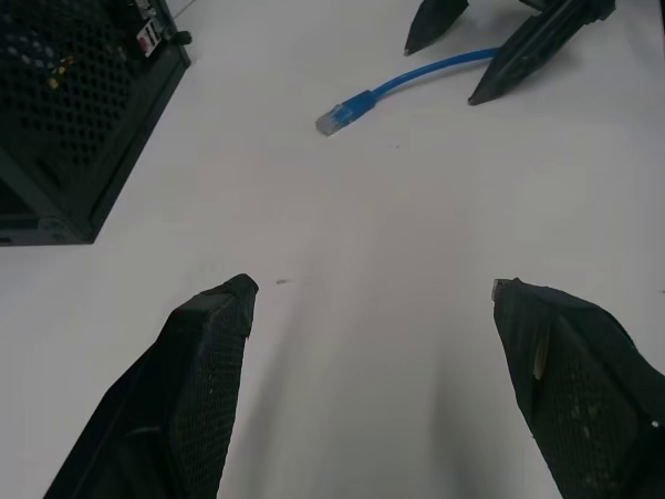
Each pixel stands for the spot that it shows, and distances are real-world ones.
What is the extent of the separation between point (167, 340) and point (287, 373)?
4.28 inches

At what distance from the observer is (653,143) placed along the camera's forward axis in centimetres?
22.5

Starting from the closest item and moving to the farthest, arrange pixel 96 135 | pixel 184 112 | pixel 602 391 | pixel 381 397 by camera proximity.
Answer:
pixel 602 391 → pixel 381 397 → pixel 96 135 → pixel 184 112

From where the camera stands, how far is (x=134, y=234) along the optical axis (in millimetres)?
239

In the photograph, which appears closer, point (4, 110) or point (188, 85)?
point (4, 110)

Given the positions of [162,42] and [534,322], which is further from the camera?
[162,42]

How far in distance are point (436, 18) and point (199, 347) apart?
0.285 m

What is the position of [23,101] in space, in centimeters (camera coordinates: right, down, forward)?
(-13.9, -6.7, 19.7)

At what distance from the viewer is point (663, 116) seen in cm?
23.4

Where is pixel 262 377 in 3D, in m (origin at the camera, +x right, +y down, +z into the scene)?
(-0.028, 0.051, 0.174)

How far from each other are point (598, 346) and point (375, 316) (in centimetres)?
12.1

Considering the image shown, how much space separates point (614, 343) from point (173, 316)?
0.073 metres

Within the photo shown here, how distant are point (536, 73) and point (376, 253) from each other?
0.540ft

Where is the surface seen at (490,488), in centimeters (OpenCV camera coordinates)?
(5.1, 7.7, 13.7)

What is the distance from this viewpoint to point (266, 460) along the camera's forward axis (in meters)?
0.154

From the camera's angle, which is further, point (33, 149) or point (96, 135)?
point (96, 135)

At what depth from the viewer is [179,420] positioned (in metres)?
0.061

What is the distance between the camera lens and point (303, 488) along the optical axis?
0.480 ft

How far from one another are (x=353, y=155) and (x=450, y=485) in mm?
170

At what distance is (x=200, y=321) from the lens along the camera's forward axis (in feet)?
0.246

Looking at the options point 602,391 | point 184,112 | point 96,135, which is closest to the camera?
point 602,391

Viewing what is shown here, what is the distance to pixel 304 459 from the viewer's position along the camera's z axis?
152 millimetres

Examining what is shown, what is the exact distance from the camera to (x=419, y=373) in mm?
166
